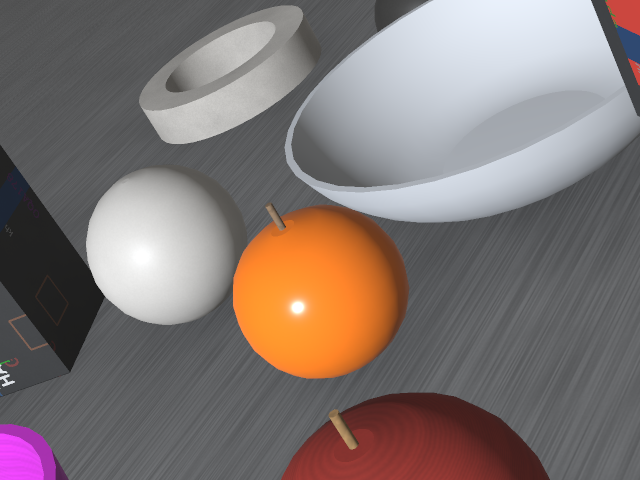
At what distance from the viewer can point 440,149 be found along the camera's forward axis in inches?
19.46

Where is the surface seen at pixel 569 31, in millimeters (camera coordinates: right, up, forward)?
(109, 91, 499)

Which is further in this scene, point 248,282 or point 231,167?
point 231,167

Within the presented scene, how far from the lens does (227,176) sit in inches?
23.48

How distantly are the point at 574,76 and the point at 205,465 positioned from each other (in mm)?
230

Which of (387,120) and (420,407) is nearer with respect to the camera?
(420,407)

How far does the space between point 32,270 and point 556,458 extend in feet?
0.88

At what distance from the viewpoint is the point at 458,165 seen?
476mm

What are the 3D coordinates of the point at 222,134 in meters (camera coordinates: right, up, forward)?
(-0.055, 0.060, 0.650)

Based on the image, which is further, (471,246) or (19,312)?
(19,312)

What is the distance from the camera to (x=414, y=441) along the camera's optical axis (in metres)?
0.25

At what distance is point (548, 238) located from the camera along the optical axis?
16.07 inches

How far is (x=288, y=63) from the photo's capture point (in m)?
0.65

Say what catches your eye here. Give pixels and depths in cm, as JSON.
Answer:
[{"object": "ball", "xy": [166, 244], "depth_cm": 44.4}]

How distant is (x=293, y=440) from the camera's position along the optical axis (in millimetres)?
383

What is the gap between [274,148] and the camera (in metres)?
0.60

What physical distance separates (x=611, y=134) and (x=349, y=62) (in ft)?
0.54

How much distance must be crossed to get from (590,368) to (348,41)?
1.225 feet
